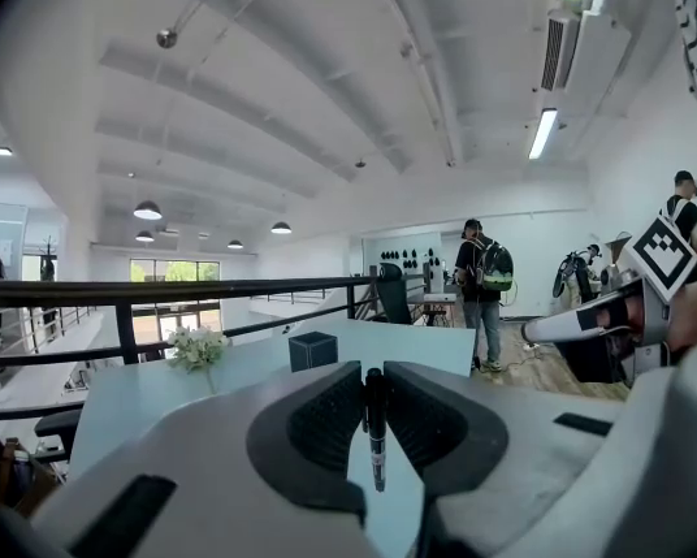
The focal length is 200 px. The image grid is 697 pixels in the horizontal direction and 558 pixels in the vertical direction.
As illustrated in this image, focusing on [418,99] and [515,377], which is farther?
[418,99]

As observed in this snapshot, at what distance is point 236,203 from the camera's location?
504.3 cm

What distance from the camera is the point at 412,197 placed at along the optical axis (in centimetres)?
446.3

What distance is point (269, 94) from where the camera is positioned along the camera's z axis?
2298 millimetres

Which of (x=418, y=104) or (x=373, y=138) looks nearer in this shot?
(x=418, y=104)

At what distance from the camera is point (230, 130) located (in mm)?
2902

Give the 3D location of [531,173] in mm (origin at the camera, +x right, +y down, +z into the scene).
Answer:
(3901, -2272, 2840)

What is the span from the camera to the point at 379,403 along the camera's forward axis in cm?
10.5

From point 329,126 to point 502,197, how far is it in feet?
12.79

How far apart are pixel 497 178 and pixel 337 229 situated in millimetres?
4379

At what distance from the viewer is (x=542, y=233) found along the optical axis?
2855mm

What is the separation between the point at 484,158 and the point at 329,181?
411.4 cm

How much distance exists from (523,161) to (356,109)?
147.37 inches

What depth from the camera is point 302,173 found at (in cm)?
476.8

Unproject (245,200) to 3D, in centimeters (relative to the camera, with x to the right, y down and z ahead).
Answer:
(-300.4, -218.2, 515.7)

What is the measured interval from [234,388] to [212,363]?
0.672ft

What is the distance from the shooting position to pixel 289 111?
8.924ft

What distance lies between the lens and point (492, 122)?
2314 millimetres

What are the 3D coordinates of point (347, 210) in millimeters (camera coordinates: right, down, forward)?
(-44, -1989, 5484)

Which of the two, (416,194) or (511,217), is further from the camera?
(416,194)

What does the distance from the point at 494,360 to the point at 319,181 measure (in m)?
5.68

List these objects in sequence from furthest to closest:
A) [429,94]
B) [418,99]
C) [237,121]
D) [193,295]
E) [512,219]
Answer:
[512,219], [237,121], [418,99], [429,94], [193,295]

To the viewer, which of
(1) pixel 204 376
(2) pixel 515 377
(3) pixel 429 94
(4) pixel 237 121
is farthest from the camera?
(4) pixel 237 121
